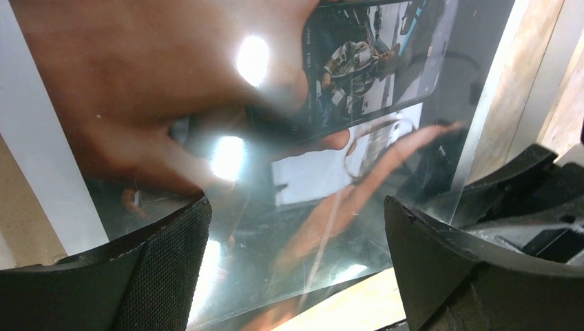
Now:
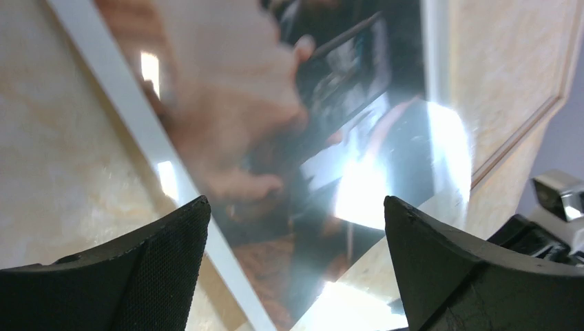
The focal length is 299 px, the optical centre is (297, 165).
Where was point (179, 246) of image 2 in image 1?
on the gripper
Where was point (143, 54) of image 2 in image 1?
[247, 29]
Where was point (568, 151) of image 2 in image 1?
out of view
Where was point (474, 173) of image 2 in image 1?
hidden
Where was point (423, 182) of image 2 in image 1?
hidden
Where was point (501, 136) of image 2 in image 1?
hidden
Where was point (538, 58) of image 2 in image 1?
out of view
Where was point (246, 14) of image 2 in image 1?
out of view
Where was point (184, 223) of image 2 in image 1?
on the gripper
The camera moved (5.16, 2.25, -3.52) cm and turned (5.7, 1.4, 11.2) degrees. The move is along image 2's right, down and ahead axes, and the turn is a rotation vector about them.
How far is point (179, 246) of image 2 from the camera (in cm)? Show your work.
Match in image 1: it moves with the camera, so can't triangulate
Depth ≈ 10.8 cm
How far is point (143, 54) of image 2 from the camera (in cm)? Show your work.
Match in image 1: (247, 29)
Lens distortion: small
Without the rotation = (247, 29) rotated by (-5.7, -1.4, -11.2) degrees = (220, 75)
Disparity in x = 220 - 143 = 77 px
Pixels from centre = 220 - 297 = -77 px
Depth = (focal length * move right - pixels from centre * move ahead) / disparity = (299 * 5.16 - (-77) * (-3.52)) / 77 = (1542.84 - 271.04) / 77 = 1271.8 / 77 = 16.5 cm
